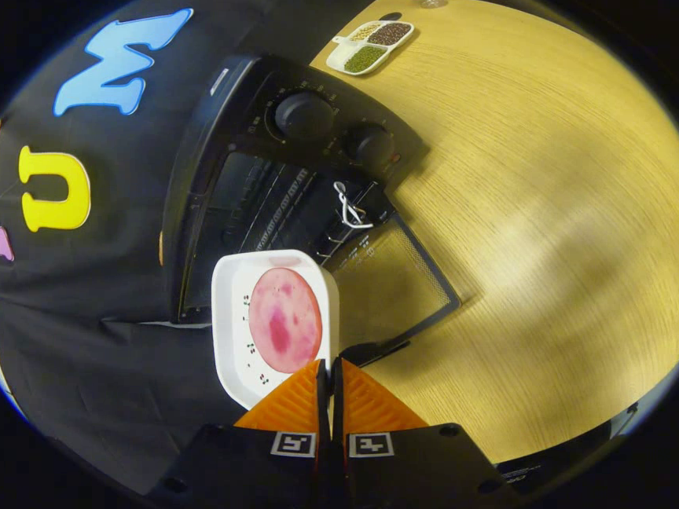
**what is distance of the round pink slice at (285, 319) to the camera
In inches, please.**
6.7 in, roughly.

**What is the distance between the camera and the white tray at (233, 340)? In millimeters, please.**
Approximately 212 mm.

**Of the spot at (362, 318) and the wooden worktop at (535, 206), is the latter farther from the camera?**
no

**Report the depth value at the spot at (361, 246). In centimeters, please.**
Approximately 29.5 cm.

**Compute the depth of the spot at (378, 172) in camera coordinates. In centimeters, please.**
Maybe 20.9 cm.

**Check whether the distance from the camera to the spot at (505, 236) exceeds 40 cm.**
no

